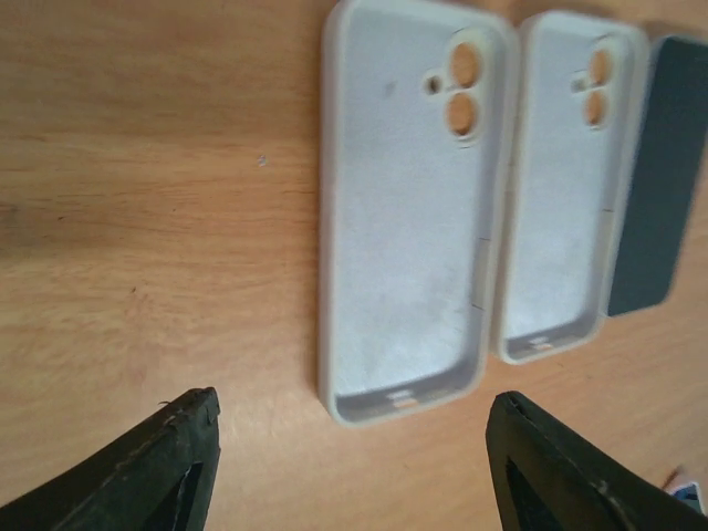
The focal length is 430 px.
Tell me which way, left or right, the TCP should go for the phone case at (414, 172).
right
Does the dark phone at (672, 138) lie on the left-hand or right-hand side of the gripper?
right
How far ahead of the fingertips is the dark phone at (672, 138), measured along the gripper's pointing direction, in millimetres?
164 mm
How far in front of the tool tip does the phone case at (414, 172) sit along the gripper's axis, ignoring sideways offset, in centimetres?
8.7 cm
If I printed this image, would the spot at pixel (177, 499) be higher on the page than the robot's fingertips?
no
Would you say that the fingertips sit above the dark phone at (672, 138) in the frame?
no
